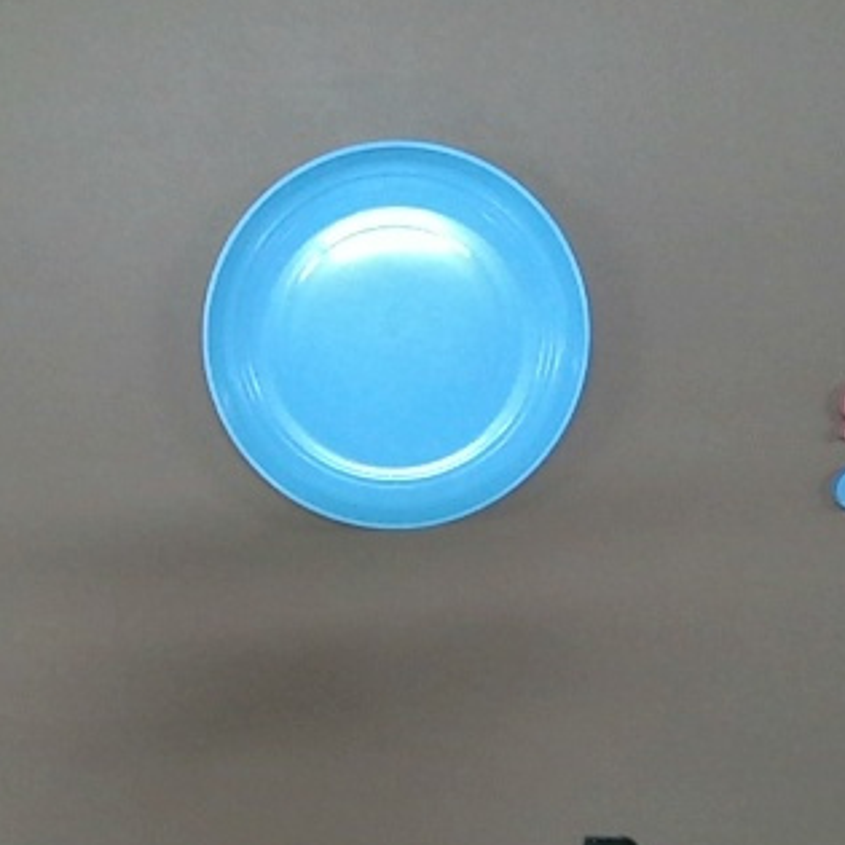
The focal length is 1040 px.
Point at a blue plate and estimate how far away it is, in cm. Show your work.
Pixel: (398, 336)
Endpoints: (202, 335), (591, 335)
Size in pixels = 591 - 202 = 389 px
Real size: about 20.0 cm
Distance from the camera = focal length * real size / size in pixels = 1040 * 20.0 / 389 = 53.5 cm
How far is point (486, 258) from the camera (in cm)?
54.4
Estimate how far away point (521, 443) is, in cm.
55.1
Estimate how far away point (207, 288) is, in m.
0.554
